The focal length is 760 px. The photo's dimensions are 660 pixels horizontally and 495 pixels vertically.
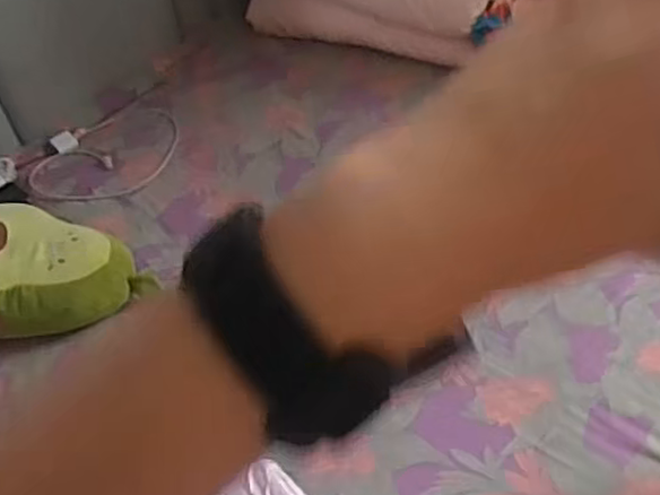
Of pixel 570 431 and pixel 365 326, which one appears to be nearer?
pixel 365 326

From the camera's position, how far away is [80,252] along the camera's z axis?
1.142 meters

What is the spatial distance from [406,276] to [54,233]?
3.452 feet

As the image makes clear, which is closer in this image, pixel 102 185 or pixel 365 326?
pixel 365 326

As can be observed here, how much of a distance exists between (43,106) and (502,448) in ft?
3.533

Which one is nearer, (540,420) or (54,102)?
(540,420)

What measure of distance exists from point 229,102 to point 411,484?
820mm

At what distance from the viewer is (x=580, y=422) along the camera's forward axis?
947 millimetres

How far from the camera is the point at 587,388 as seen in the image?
97.4cm

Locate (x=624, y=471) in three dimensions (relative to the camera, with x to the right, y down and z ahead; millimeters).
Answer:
(335, 256, 883)

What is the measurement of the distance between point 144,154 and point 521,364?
786 mm

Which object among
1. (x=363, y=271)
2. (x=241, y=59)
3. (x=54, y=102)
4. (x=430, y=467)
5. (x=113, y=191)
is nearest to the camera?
(x=363, y=271)

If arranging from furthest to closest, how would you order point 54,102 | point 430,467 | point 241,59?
point 241,59 > point 54,102 > point 430,467

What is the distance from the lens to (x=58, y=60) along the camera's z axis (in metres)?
1.477

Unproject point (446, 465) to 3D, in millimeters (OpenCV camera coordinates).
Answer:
(139, 260, 910)

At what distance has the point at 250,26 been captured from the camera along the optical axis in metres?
1.643

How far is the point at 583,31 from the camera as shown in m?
0.189

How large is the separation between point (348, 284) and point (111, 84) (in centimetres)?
148.9

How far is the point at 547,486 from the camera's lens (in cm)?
88.2

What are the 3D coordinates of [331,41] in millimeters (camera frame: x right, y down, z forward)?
(2, -427, 1590)

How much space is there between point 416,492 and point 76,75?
3.532 feet

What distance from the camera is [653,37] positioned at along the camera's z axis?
0.578ft

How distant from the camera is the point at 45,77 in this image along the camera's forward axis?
146.1 centimetres
